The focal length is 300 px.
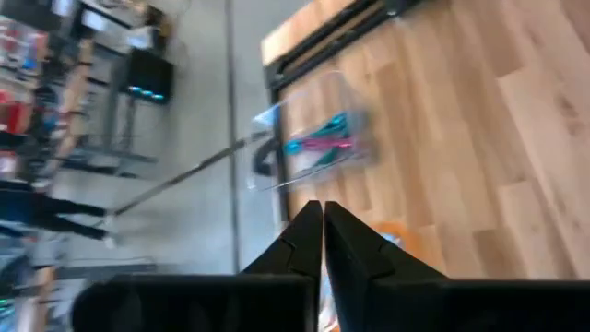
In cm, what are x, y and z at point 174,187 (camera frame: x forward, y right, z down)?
(301.6, -123.9, 19.3)

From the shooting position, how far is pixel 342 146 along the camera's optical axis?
0.546 m

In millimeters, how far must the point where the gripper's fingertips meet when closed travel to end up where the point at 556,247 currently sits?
364

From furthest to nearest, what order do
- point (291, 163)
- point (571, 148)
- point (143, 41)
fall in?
point (143, 41), point (291, 163), point (571, 148)

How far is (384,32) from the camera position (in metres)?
0.545

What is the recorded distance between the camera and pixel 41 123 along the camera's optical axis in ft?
10.466

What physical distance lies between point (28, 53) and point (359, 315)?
4545mm

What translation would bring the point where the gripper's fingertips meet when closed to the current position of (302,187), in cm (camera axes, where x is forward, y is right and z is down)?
(50.0, 0.2, 2.0)

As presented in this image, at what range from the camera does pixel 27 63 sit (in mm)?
3234

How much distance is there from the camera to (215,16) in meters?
3.197

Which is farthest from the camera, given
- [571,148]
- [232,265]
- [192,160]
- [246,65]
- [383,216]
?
[192,160]

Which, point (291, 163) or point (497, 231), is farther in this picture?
point (291, 163)

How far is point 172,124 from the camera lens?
3.333 metres

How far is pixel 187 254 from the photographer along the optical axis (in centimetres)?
259.4

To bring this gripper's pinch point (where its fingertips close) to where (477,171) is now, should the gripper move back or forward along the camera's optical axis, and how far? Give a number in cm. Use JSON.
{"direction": "forward", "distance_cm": 28.9}

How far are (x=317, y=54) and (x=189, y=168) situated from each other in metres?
2.501

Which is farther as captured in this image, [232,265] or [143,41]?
[143,41]

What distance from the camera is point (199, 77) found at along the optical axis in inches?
123.89

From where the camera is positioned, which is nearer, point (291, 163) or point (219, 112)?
point (291, 163)

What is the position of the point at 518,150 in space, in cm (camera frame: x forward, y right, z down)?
(37.1, 27.9, -2.2)

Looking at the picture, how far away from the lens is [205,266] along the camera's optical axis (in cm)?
238.2

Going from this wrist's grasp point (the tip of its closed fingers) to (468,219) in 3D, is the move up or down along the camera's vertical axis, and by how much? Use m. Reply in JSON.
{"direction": "down", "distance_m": 0.049}

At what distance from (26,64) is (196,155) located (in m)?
2.281

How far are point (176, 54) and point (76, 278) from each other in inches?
104.90

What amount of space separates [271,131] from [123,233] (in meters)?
3.688

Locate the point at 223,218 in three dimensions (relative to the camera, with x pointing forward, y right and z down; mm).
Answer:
(2345, -577, 389)

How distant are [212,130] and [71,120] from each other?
146.2 cm
